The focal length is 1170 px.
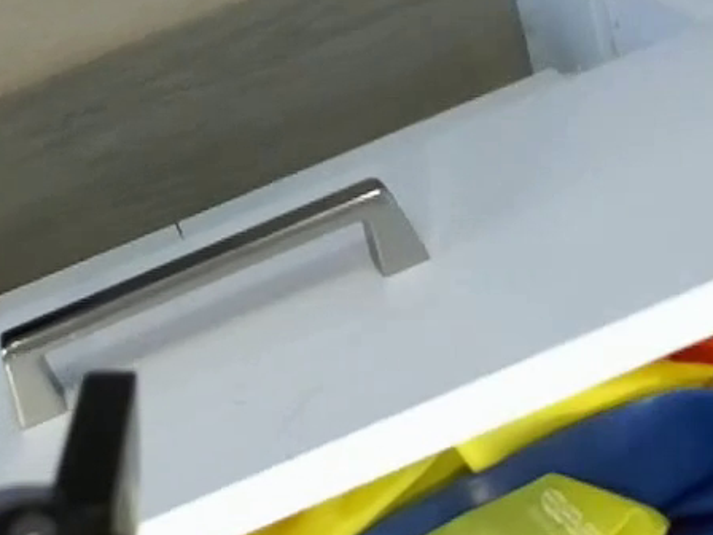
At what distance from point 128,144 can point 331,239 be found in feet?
2.482

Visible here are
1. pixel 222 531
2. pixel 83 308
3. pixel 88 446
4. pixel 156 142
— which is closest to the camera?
pixel 88 446

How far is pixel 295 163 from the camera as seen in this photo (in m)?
1.188

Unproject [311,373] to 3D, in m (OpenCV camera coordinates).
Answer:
(-0.015, 0.033, 0.360)

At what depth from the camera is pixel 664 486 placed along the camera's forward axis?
0.415 m

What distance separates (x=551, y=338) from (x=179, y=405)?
0.116 m

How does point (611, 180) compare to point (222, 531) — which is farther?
point (611, 180)

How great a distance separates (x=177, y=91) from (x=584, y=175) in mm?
755

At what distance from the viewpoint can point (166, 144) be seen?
1.133m

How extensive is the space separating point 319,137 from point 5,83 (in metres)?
0.316

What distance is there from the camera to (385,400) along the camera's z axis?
0.342 metres

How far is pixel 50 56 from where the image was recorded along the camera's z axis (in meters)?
1.056

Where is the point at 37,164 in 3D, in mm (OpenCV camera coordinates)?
(-307, -99, 1098)

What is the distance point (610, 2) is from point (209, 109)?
1.382 ft

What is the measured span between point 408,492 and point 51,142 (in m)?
0.773

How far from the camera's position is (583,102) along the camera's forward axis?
45.5 cm

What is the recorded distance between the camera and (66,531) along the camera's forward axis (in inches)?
4.43

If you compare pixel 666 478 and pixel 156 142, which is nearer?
pixel 666 478

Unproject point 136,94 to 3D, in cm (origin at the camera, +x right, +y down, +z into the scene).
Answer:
(-21.1, -16.5, 110.0)

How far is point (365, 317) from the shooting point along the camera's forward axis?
37.8 cm

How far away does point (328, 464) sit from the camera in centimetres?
33.5

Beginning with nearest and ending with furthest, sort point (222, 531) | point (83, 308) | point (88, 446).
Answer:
point (88, 446) < point (222, 531) < point (83, 308)

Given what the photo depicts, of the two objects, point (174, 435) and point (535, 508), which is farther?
point (535, 508)
